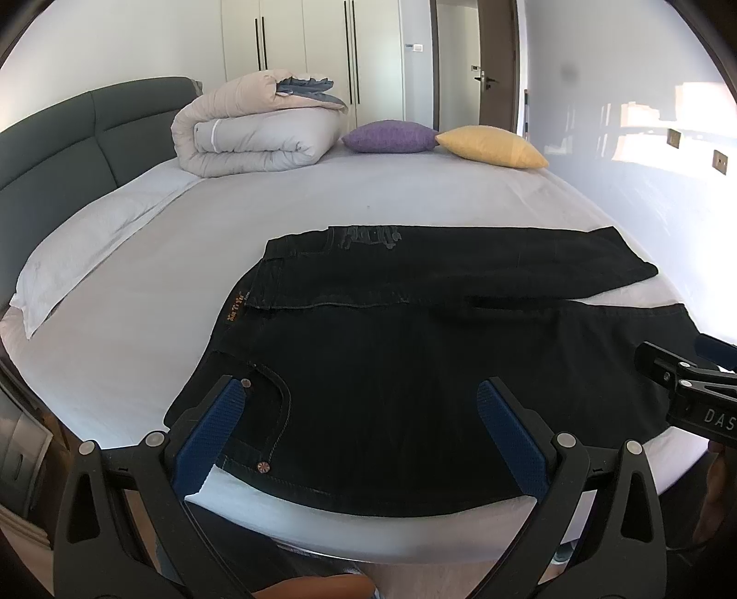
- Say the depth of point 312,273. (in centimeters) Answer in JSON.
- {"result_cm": 38.4}
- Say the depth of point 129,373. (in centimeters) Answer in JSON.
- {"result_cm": 26.2}
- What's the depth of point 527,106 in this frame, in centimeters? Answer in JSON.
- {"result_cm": 207.8}
